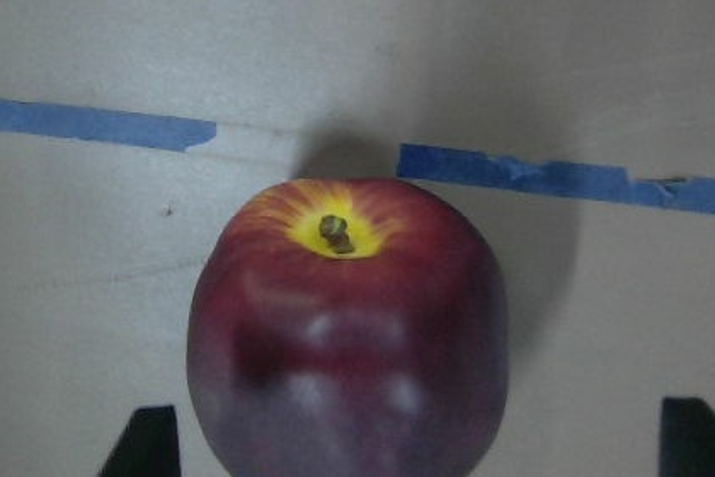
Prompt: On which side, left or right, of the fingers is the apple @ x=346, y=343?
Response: left

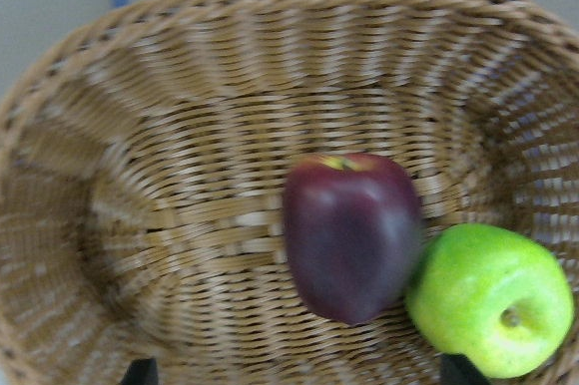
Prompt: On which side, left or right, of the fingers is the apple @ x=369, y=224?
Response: right

